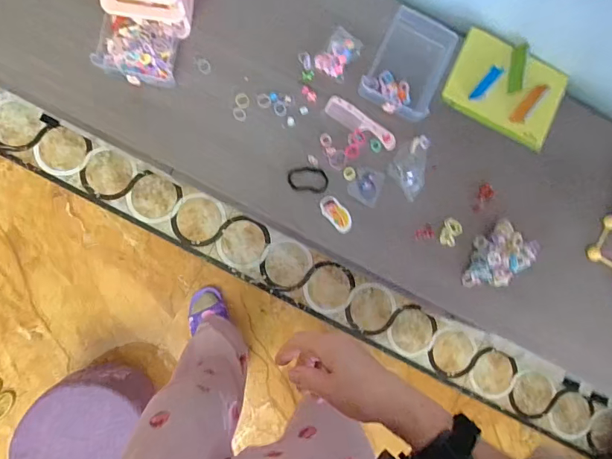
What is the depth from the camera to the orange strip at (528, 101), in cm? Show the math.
Opposite edges: (542, 84), (514, 123)
True size parallel to the image plane ≈ 8.9 cm
Size in the image = √((542 - 514)² + (123 - 84)²) = 48 px
Focal length ≈ 430 px
Distance = focal length · true size / size in the image = 430 · 8.9 / 48 = 79.7 cm
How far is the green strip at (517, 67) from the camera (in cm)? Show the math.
Opposite edges: (521, 43), (513, 93)
True size parallel to the image plane ≈ 9.2 cm
Size in the image = √((521 - 513)² + (93 - 43)²) = 51 px
Distance = focal length · true size / size in the image = 430 · 9.2 / 51 = 77.6 cm
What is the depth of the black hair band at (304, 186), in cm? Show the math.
Opposite edges: (286, 177), (329, 182)
True size parallel to the image plane ≈ 7.3 cm
Size in the image = √((329 - 286)² + (182 - 177)²) = 43 px
Distance = focal length · true size / size in the image = 430 · 7.3 / 43 = 73.0 cm
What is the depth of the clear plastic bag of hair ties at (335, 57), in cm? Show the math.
Opposite edges: (351, 34), (324, 74)
True size parallel to the image plane ≈ 8.4 cm
Size in the image = √((351 - 324)² + (74 - 34)²) = 48 px
Distance = focal length · true size / size in the image = 430 · 8.4 / 48 = 75.2 cm
